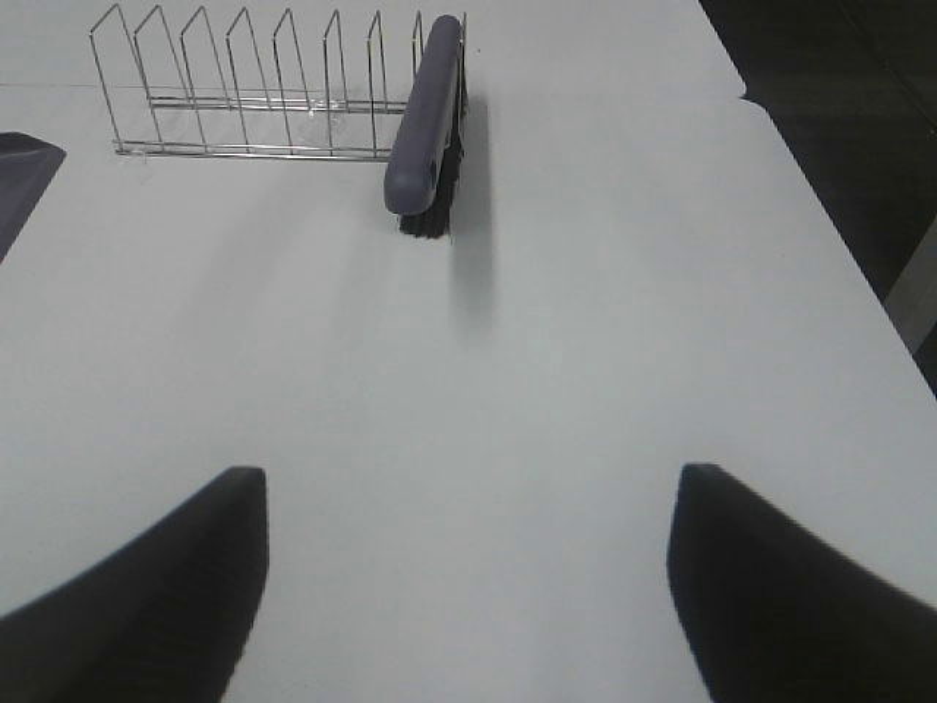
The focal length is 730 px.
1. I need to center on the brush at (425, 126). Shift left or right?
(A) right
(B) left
(B)
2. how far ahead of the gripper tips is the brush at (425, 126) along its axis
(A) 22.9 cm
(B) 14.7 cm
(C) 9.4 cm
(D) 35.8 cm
(D)
